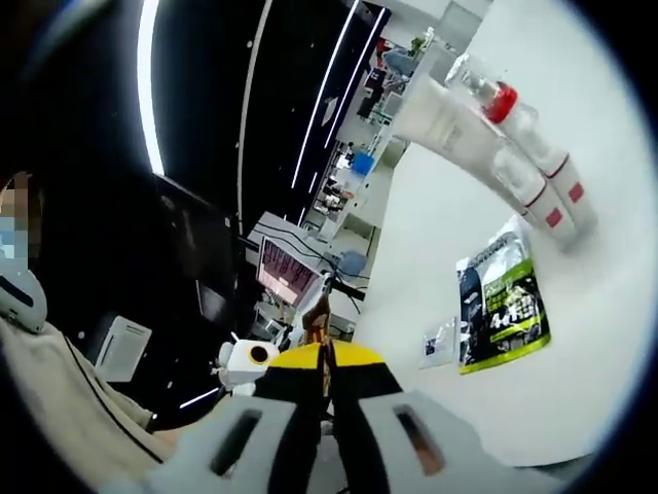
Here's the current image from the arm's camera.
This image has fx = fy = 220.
**Question:** Give the depth of point (455,231) relative to the camera.
**Answer:** Roughly 320 millimeters.

**Question:** Give the depth of the monitor at (282,269) relative to the camera.
**Answer:** Roughly 745 millimeters.

**Question:** Give the depth of point (334,285) relative to the camera.
**Answer:** Roughly 829 millimeters.

**Question:** Give the depth of point (473,193) relative to the camera.
**Answer:** Roughly 300 millimeters.

